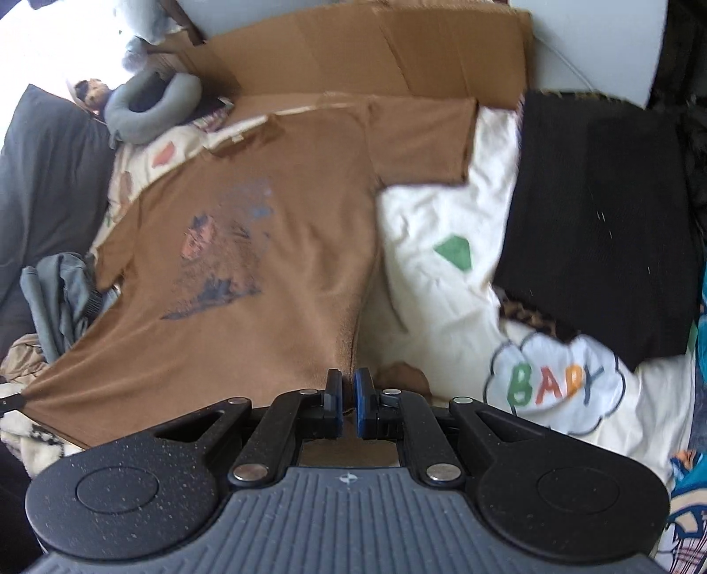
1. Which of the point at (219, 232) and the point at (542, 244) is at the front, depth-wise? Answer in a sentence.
Of the point at (219, 232) and the point at (542, 244), the shallower in depth is the point at (542, 244).
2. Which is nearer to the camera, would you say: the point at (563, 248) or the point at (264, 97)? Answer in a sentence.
Of the two, the point at (563, 248) and the point at (264, 97), the one nearest the camera is the point at (563, 248).
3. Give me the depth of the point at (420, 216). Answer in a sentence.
The image puts the point at (420, 216) at a depth of 0.439 m.
